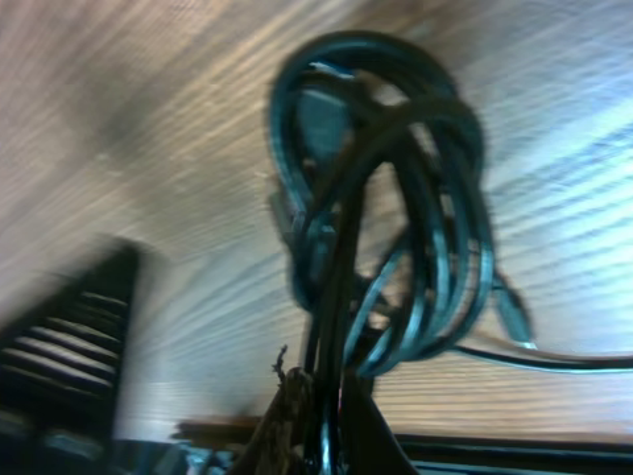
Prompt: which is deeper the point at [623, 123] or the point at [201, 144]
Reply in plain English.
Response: The more distant is the point at [201, 144].

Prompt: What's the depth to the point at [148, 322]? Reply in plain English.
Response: Looks like 36.5 centimetres.

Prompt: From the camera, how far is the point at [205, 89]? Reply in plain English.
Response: Looks like 18.1 centimetres.

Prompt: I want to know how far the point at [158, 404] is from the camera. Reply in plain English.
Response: Roughly 51.7 centimetres.

